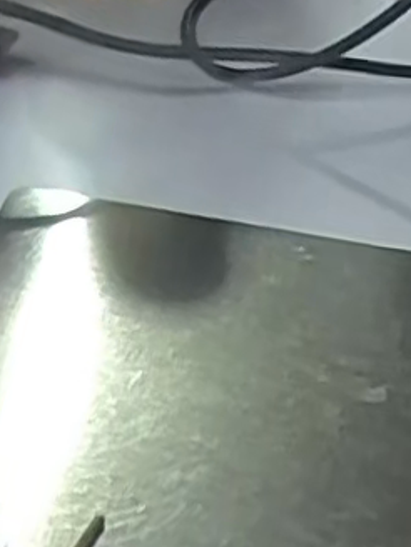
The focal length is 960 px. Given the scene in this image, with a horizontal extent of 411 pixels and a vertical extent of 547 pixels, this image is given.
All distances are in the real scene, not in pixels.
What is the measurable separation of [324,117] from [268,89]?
0.96 inches

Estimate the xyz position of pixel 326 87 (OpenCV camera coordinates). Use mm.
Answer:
(47, -72, 368)

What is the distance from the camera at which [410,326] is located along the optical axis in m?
0.28

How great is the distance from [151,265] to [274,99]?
10.5 cm

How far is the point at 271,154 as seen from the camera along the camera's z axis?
1.110 ft

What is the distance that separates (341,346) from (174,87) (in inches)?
5.44

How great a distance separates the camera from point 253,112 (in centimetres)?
35.3

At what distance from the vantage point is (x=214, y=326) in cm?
27.1

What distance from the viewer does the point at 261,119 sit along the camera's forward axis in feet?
1.15

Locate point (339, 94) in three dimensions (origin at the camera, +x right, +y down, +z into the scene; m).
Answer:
(0.052, -0.069, 0.367)

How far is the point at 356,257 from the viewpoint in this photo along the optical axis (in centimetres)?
29.8

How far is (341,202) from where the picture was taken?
31.6 centimetres

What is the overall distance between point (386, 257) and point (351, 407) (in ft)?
0.21

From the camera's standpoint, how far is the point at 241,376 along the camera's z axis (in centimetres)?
25.8

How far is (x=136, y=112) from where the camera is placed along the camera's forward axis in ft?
1.16

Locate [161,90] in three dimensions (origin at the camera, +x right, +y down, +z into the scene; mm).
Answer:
(-17, -69, 361)
